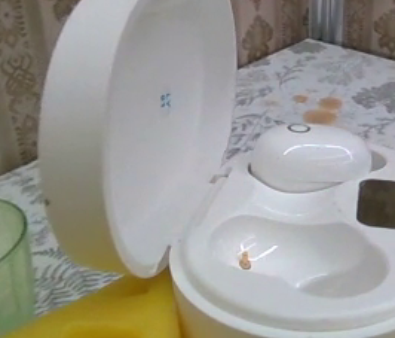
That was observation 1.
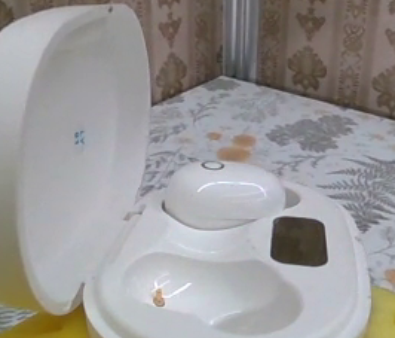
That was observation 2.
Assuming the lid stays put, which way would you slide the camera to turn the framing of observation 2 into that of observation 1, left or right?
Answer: left
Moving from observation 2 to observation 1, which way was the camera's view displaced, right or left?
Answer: left
